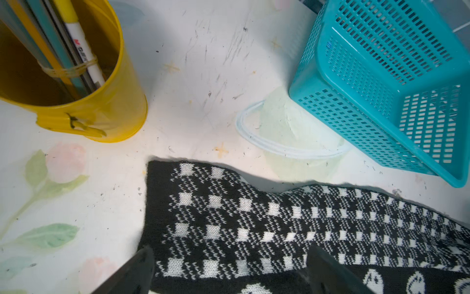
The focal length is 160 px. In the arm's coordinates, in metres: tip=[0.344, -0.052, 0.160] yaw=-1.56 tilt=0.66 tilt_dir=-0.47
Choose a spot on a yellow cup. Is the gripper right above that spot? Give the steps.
Yellow cup: pixel (106, 116)
Going straight down, the gripper lands at: (195, 207)
Error right in the image ≈ -0.088 m
Error up in the image ≈ 0.089 m
Image right, in the arm's axes = (cos(yaw), sin(yaw)) = (cos(-1.56), sin(-1.56)) = (0.011, -1.000)
Image up, in the arm's axes = (-sin(yaw), cos(yaw)) = (1.000, 0.011)
Move = error right · image right + error up · image up = -0.088 · (0.011, -1.000) + 0.089 · (1.000, 0.011) = (0.088, 0.089) m
Goal = tip + move = (0.344, -0.052) + (0.088, 0.089) = (0.432, 0.037) m
Distance to move = √(0.088² + 0.089²) = 0.125 m
Lined up (within 0.02 m)? 0.125 ≥ 0.02, so no
